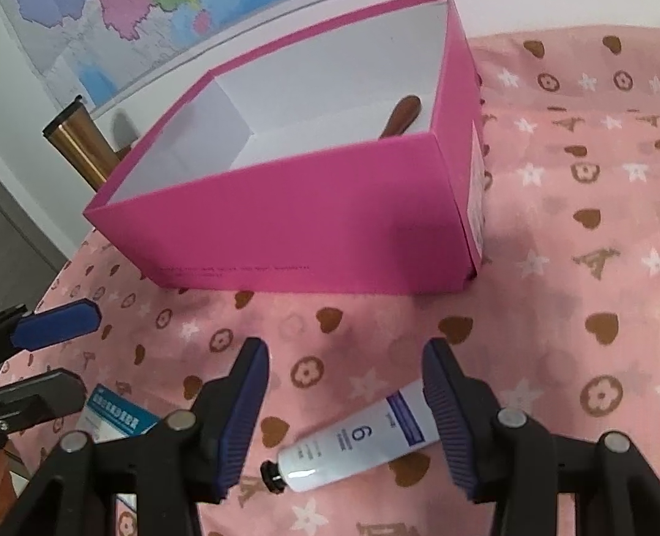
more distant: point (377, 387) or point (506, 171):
Point (506, 171)
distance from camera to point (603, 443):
0.060 m
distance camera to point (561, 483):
0.062 m
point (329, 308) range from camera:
0.236 m
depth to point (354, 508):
0.146 m
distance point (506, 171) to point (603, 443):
0.217 m
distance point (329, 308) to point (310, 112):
0.267 m
